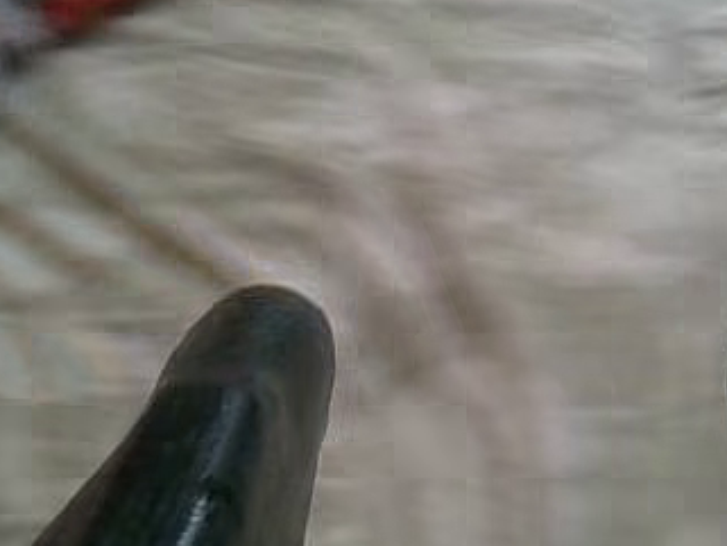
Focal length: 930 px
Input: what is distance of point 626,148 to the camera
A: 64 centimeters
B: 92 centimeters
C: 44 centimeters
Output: C
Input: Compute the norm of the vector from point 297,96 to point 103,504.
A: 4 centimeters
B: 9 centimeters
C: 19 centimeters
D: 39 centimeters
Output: D
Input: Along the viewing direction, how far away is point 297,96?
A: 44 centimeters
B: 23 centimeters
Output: A
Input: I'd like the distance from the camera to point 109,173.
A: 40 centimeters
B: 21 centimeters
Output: A
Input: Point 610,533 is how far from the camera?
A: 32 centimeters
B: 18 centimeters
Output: A
